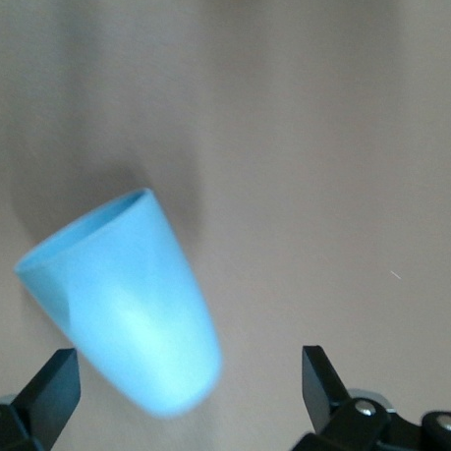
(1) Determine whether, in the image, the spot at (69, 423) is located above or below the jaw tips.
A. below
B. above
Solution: A
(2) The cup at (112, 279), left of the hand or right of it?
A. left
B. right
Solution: A
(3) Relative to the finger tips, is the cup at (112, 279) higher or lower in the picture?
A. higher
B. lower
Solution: A
